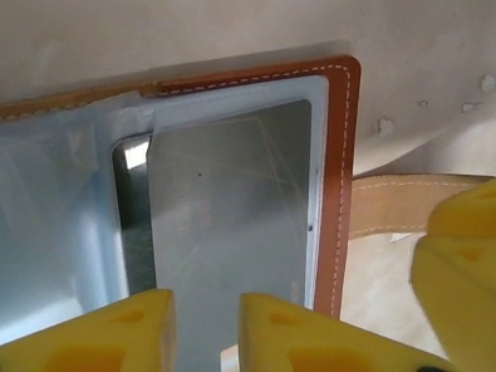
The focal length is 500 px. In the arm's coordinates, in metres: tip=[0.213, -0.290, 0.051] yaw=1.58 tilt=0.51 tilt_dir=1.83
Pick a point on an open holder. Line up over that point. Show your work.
Open holder: at (63, 231)
Spot straight below the gripper: (154, 249)
Error right in the image ≈ -0.019 m
Error up in the image ≈ 0.008 m
Image right, in the arm's axes = (cos(yaw), sin(yaw)) = (cos(1.58), sin(1.58)) = (-0.009, 1.000)
Image up, in the arm's axes = (-sin(yaw), cos(yaw)) = (-1.000, -0.009)
Move = error right · image right + error up · image up = -0.019 · (-0.009, 1.000) + 0.008 · (-1.000, -0.009) = (-0.008, -0.019) m
Goal = tip + move = (0.213, -0.290) + (-0.008, -0.019) = (0.205, -0.309) m
Distance to move = √((-0.008)² + (-0.019)²) = 0.021 m
Lined up to begin with (within 0.02 m)? 0.021 ≥ 0.02, so no
